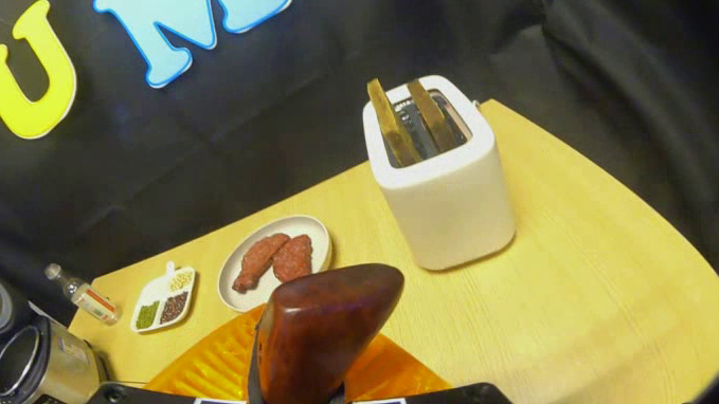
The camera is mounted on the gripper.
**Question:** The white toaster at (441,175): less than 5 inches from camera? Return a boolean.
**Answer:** false

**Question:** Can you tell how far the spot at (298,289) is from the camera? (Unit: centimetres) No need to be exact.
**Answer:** 8 centimetres

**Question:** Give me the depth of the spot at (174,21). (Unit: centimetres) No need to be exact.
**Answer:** 52 centimetres

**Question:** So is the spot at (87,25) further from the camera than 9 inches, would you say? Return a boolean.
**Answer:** true

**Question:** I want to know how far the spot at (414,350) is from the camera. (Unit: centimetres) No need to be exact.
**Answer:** 32 centimetres

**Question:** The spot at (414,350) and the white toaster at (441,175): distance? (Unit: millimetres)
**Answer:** 202 millimetres

